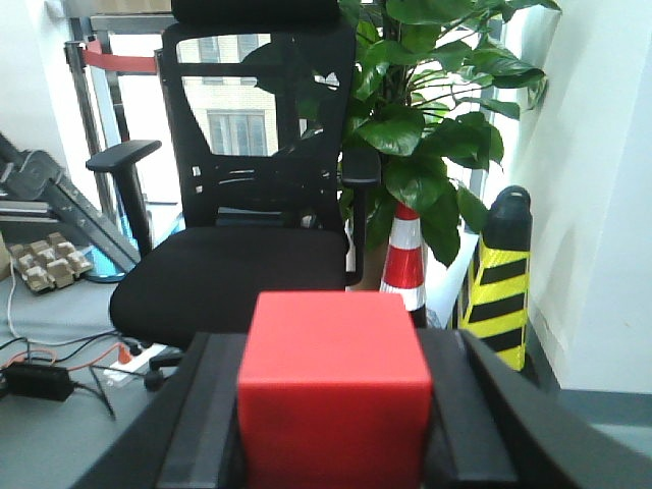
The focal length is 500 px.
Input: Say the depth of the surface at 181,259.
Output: roughly 1.28 m
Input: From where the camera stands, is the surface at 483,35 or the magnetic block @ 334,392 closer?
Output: the magnetic block @ 334,392
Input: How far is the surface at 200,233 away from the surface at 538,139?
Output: roughly 1.00 m
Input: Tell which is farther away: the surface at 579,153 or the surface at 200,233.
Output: the surface at 200,233
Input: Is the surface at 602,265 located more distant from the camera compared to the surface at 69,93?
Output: no
